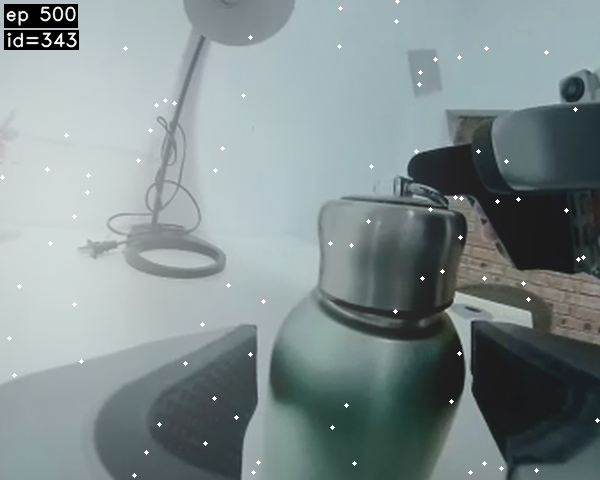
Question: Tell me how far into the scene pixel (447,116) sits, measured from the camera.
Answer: 108.1 cm

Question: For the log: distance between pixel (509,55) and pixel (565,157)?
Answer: 138.5 cm

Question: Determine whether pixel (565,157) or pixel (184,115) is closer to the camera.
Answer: pixel (565,157)

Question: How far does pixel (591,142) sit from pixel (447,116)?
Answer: 134.8 cm

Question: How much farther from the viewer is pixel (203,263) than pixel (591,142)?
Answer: 37.3 cm

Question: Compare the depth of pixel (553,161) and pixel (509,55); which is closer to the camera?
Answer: pixel (553,161)

